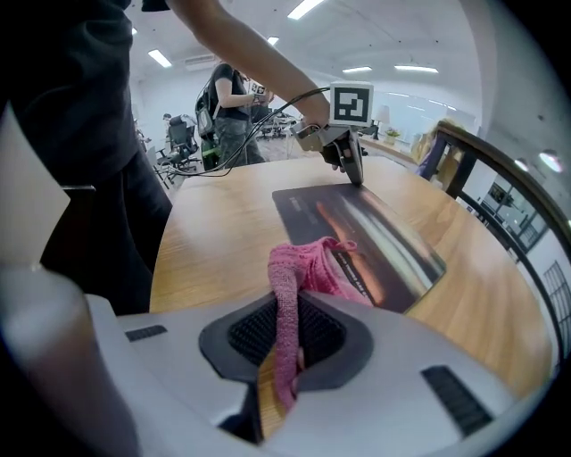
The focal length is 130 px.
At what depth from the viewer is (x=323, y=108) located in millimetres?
185

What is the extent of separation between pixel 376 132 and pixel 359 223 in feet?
5.008

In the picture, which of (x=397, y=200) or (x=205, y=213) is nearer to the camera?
(x=205, y=213)

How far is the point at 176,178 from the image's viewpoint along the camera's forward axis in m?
2.211

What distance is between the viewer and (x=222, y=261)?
0.138 m

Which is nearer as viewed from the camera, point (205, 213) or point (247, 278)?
point (247, 278)

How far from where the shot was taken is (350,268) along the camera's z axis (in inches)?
5.28

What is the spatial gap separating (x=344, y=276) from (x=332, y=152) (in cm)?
25.3

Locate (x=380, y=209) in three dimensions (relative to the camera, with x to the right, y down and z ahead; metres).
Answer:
(0.165, -0.027, 0.213)

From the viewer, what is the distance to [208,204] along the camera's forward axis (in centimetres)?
21.4

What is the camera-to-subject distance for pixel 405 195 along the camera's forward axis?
0.839 feet

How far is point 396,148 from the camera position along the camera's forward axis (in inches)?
33.29

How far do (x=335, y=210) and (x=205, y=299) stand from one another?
0.677 feet

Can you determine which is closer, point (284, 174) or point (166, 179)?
point (284, 174)

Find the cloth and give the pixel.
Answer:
(307, 273)

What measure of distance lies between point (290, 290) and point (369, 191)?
0.873ft

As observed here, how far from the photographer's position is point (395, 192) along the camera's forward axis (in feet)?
0.869

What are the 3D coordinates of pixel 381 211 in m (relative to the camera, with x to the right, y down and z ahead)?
(0.164, -0.023, 0.209)
